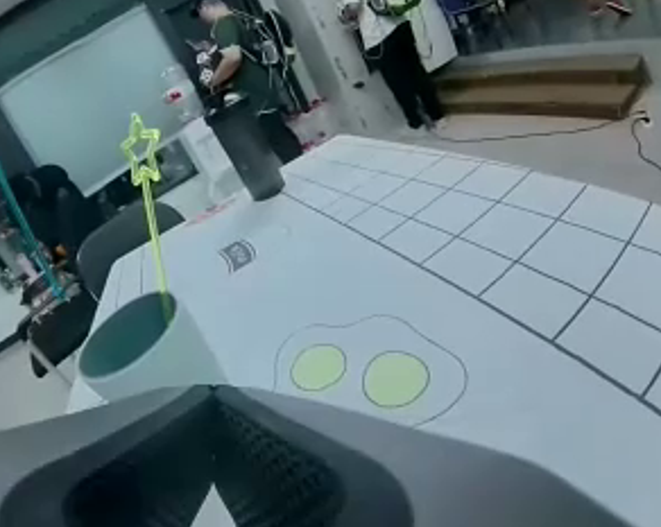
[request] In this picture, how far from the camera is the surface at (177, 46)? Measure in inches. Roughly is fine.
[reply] Approx. 99 in
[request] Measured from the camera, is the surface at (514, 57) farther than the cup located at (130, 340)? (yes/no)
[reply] Yes
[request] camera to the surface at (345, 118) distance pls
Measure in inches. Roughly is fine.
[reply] Approx. 115 in
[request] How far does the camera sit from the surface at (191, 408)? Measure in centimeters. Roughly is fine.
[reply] Approx. 9 cm
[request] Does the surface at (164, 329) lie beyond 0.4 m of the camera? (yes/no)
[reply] No
